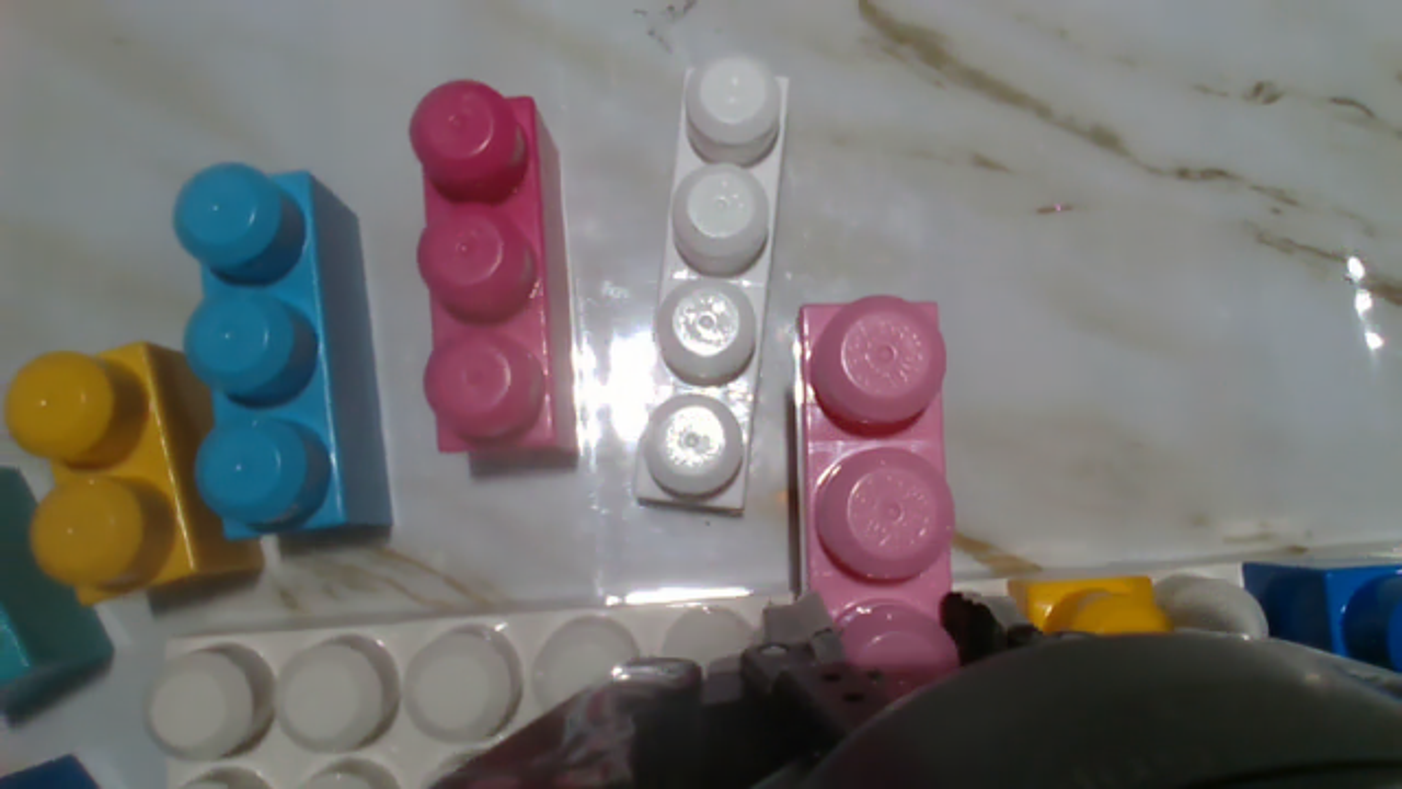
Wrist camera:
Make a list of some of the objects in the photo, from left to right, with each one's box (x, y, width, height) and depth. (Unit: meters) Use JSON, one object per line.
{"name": "teal toy block", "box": [0, 469, 114, 250], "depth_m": 0.261}
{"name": "yellow toy block", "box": [4, 344, 259, 261], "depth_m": 0.247}
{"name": "white toy block", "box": [147, 596, 644, 193], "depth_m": 0.249}
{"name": "light blue toy block", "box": [173, 164, 219, 375], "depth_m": 0.242}
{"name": "white toy block", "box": [635, 57, 154, 456], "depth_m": 0.271}
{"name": "yellow toy block", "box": [1008, 576, 164, 57], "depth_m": 0.234}
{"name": "white toy block", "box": [1154, 574, 114, 64], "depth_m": 0.253}
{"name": "dark blue toy block", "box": [1242, 563, 160, 108], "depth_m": 0.232}

